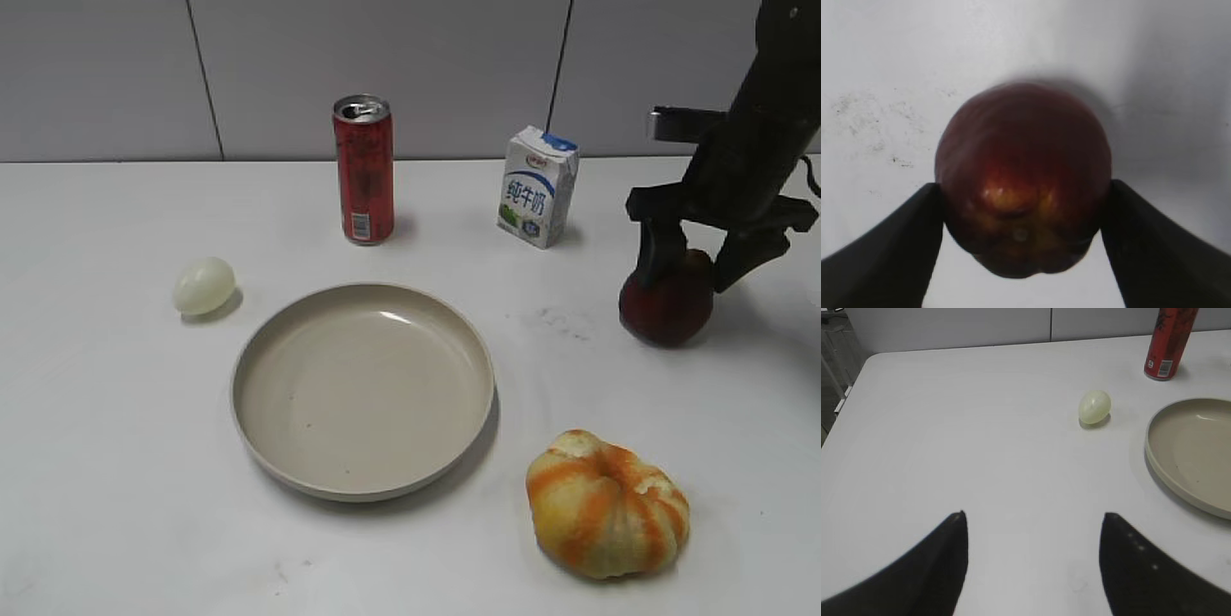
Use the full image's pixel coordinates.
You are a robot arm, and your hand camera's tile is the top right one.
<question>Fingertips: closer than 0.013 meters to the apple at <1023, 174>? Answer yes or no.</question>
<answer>no</answer>
